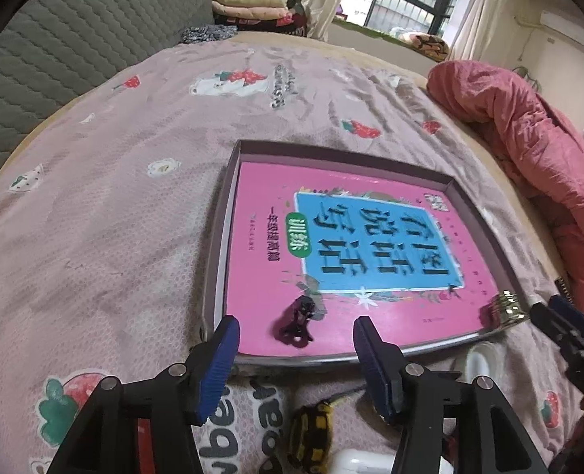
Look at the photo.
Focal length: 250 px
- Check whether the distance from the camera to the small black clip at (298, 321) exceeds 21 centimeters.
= nope
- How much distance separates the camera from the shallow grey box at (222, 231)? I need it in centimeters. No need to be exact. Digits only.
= 18
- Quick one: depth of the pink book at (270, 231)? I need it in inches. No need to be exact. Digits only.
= 8
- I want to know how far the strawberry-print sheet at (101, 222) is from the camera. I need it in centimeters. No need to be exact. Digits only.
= 18
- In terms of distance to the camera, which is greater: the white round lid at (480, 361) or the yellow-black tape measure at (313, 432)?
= white round lid
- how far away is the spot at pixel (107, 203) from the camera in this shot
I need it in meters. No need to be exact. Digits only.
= 0.19
